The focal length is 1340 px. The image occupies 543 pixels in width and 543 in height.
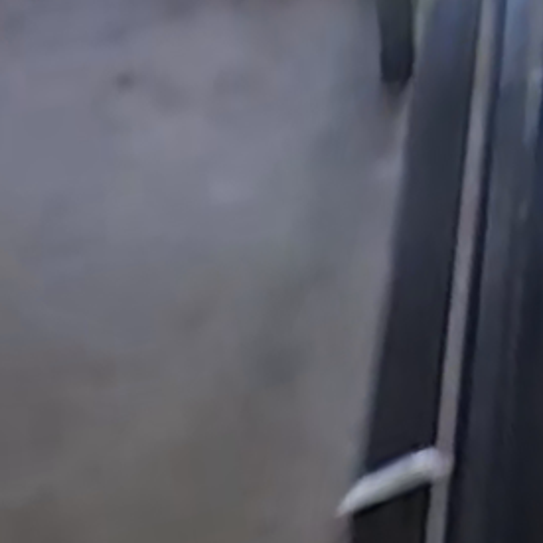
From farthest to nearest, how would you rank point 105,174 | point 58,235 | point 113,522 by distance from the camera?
point 105,174, point 58,235, point 113,522

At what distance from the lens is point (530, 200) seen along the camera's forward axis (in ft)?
6.173

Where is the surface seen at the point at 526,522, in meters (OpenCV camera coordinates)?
(0.299, 0.294, 1.593)

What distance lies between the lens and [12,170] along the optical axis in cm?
202.1

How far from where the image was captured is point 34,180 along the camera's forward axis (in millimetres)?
2014

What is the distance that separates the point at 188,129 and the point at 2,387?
20.66 inches

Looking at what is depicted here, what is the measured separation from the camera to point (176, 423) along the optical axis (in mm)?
1630

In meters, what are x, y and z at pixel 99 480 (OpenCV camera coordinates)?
(-0.204, 0.248, 1.596)

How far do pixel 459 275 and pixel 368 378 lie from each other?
0.221 m

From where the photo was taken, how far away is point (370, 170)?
6.234 ft

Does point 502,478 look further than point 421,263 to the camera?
No

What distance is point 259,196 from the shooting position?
1896mm

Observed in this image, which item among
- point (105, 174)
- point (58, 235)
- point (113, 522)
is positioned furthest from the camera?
point (105, 174)

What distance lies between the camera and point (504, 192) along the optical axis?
1.881 m

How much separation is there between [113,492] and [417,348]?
42.0 cm

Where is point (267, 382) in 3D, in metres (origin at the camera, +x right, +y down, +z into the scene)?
(-0.005, 0.135, 1.641)

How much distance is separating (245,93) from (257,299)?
1.159 feet

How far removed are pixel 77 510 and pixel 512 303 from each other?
63.7 centimetres

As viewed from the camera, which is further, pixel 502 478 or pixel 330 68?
pixel 330 68

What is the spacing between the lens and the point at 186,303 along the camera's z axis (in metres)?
1.690

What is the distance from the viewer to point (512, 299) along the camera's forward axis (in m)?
1.792

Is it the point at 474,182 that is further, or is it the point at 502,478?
the point at 474,182

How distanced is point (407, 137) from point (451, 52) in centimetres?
19.6
